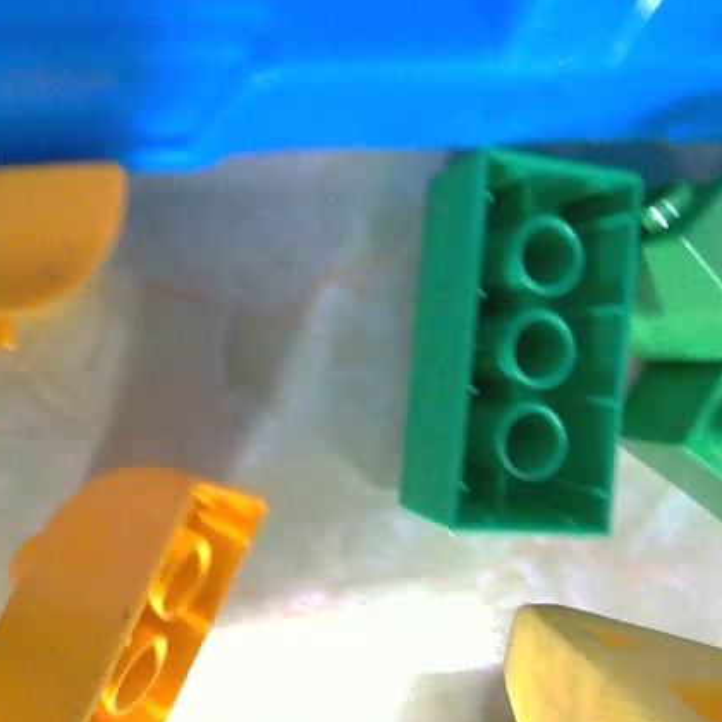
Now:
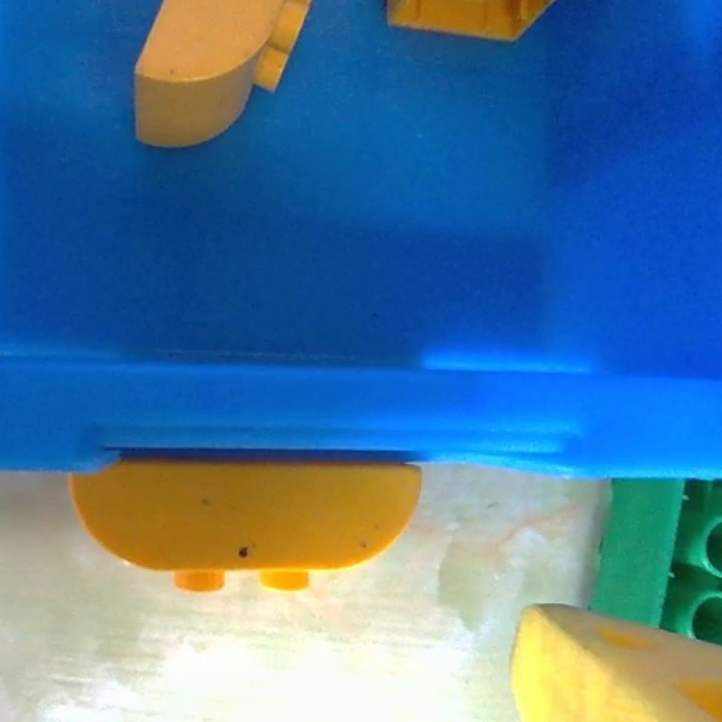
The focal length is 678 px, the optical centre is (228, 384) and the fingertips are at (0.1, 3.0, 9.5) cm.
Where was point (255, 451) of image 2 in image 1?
out of view
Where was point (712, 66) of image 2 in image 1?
out of view
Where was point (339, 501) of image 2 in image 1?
[4, 217]
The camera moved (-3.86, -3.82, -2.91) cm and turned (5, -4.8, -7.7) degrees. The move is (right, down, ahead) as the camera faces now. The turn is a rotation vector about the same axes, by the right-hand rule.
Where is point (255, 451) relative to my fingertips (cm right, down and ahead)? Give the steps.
In image 1: out of view, so can't triangulate
Depth ≈ 11.9 cm
Right of the camera = (x − centre x) × depth ÷ focal length = (255 − 228) × 11.9 ÷ 678 = 0.5 cm
Down from the camera = (y − centre y) × depth ÷ focal length = (451 − 384) × 11.9 ÷ 678 = 1.2 cm
From the fingertips = (right, down, depth) − fingertips = (0.5, 1.2, 11.9) − (0.1, 3.0, 9.5) = (0.4, -1.8, 2.4) cm
Between the fingers? no
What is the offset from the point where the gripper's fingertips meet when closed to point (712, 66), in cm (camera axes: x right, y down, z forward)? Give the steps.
In image 1: out of view, so can't triangulate
Depth ≈ 11.0 cm
Right of the camera ≈ 8.0 cm
Down from the camera ≈ -5.2 cm
From the fingertips = (right, down, depth) − fingertips = (8.0, -5.2, 11.0) − (0.1, 3.0, 9.5) = (7.9, -8.2, 1.5) cm
Between the fingers? no
